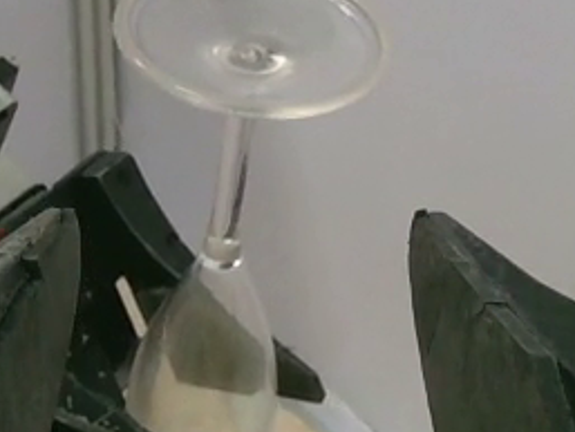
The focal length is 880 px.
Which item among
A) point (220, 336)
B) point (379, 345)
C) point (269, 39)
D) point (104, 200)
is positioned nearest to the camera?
point (269, 39)

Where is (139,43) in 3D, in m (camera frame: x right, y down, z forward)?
(-0.037, -0.043, 0.214)

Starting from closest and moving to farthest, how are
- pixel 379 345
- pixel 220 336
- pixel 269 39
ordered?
pixel 269 39 → pixel 220 336 → pixel 379 345

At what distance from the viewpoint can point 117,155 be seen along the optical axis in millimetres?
349

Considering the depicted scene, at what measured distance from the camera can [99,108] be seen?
88.6 centimetres

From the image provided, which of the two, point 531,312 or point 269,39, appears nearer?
point 531,312

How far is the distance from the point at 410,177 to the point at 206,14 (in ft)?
1.302

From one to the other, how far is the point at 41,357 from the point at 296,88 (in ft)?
0.353

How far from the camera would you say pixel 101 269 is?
0.350 metres

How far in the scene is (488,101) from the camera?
53.3 centimetres

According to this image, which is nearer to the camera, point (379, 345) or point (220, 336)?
point (220, 336)

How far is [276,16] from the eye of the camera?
0.230 m

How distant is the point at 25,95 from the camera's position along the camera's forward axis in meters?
0.847

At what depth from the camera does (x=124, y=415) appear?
29.8 cm

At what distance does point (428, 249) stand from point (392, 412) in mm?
587

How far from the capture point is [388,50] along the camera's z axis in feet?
1.913

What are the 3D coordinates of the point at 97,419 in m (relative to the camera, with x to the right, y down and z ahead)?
(-0.062, 0.066, 0.295)

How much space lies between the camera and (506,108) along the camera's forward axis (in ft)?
1.721

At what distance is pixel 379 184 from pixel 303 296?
0.155 metres

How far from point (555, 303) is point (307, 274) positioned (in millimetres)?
631

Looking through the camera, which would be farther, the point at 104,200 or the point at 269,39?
the point at 104,200

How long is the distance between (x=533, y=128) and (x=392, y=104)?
11.2 centimetres

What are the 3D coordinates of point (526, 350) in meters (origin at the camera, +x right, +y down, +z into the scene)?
(0.024, 0.014, 0.092)
